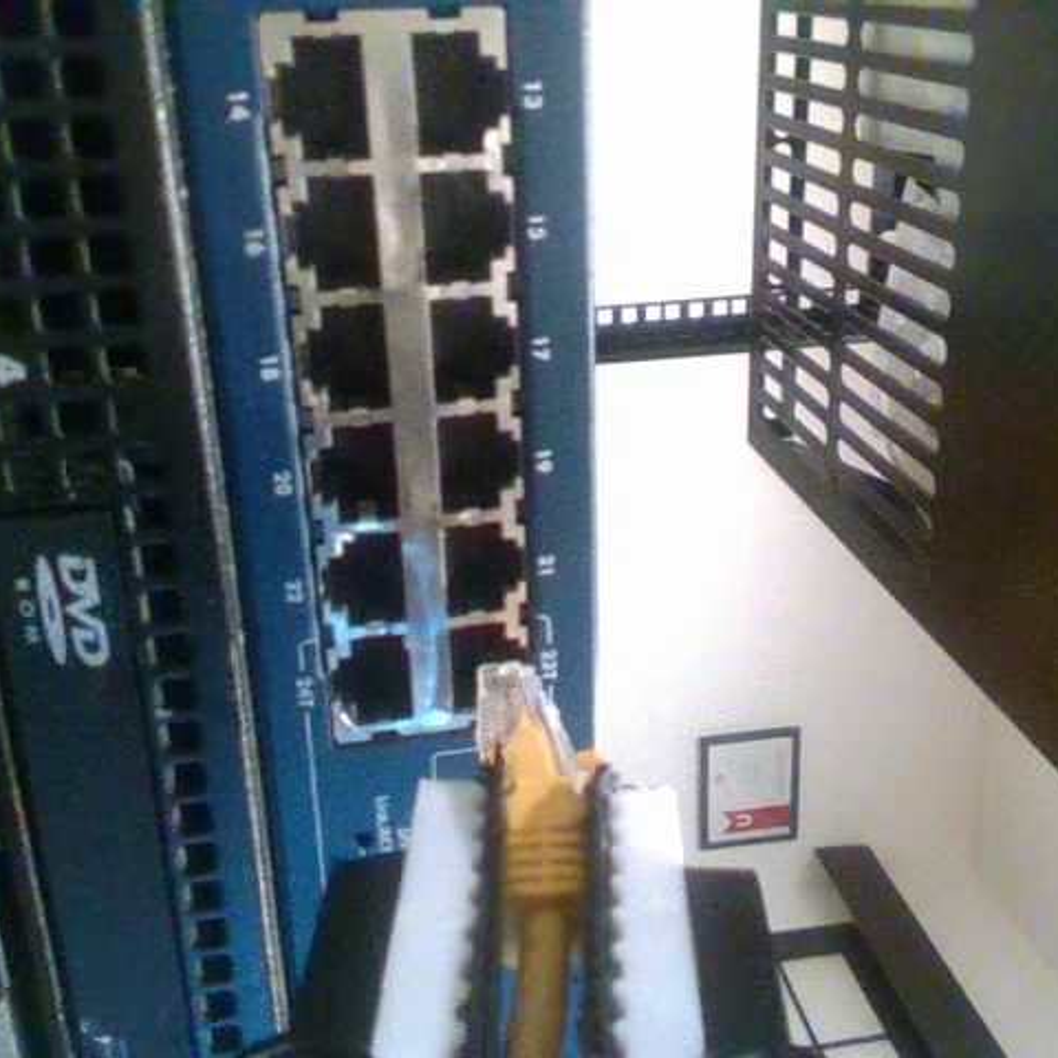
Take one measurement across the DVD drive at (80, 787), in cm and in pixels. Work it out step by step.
Physical size ≈ 1.4 cm
Edge pixels: (23, 796), (152, 776)
Size in the image = √((152 - 23)² + (796 - 776)²) = 131 px
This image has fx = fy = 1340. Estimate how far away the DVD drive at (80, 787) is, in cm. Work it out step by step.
Depth = focal length · physical size / size in the image = 1340 · 1.4 / 131 = 14.3 cm
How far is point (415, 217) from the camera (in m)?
0.149
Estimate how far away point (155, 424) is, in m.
0.142
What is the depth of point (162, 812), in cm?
16.0
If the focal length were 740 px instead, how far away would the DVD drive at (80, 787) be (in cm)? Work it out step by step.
Depth = focal length · physical size / size in the image = 740 · 1.4 / 131 = 7.9 cm
